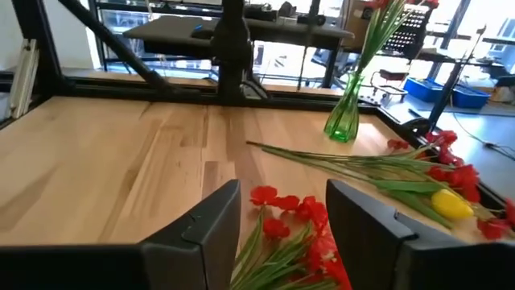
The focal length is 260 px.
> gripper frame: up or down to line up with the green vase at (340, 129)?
Move the gripper down.
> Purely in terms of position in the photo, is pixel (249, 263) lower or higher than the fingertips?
Pixel (249, 263) is lower in the photo.
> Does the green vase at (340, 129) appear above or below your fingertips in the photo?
The green vase at (340, 129) appears above the fingertips in the photo.
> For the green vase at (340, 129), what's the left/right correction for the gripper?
It's 14.0 cm right.
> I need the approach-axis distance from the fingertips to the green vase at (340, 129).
Still 38.7 cm.
